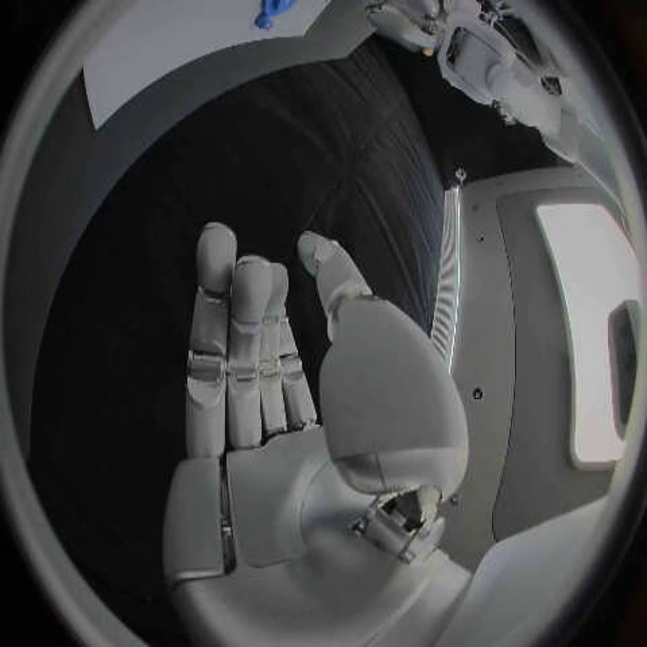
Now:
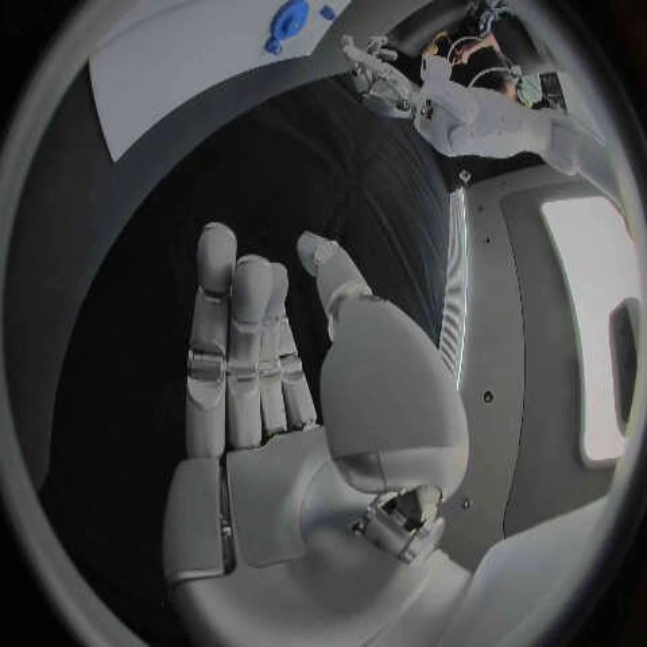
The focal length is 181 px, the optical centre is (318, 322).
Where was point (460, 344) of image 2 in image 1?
[450, 342]
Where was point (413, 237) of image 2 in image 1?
[406, 232]
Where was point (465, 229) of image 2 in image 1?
[459, 228]
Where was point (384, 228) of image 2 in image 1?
[377, 220]
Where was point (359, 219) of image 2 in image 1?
[351, 208]
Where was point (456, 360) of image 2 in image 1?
[446, 357]
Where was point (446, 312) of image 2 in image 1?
[438, 309]
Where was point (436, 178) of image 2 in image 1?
[431, 175]
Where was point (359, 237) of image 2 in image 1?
[351, 227]
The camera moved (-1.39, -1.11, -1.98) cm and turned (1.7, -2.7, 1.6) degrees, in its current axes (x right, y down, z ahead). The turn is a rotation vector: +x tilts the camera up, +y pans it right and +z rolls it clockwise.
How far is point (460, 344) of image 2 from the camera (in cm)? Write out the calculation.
Same point in image 1: (450, 342)
Lens distortion: too large to triangulate
Depth by eye ≈ 116.7 cm
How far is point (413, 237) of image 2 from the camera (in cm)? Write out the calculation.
Same point in image 1: (406, 232)
Lens distortion: too large to triangulate
Depth by eye ≈ 113.1 cm
